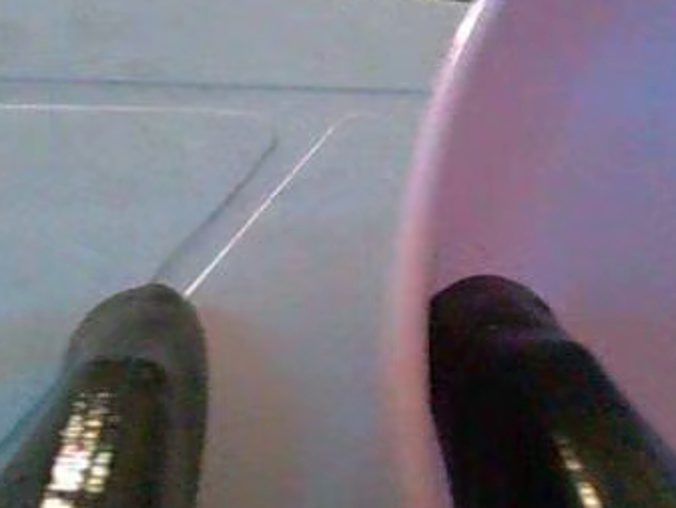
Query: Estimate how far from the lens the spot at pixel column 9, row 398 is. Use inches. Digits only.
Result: 3.7
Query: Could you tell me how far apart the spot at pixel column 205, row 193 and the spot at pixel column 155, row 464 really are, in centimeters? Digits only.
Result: 6.2
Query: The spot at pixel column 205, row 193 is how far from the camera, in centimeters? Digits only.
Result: 12.0
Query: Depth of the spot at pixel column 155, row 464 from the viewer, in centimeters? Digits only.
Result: 6.4
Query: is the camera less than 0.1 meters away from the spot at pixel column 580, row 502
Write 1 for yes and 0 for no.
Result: 1
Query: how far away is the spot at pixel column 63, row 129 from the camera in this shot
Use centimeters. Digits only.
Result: 11.3
